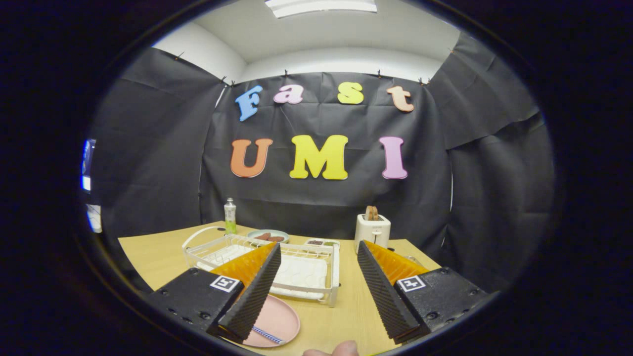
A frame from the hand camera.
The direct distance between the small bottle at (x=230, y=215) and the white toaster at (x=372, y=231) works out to 0.614 m.
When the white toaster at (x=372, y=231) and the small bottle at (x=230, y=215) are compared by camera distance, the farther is the small bottle.
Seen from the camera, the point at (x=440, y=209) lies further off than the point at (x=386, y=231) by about 0.265 m.
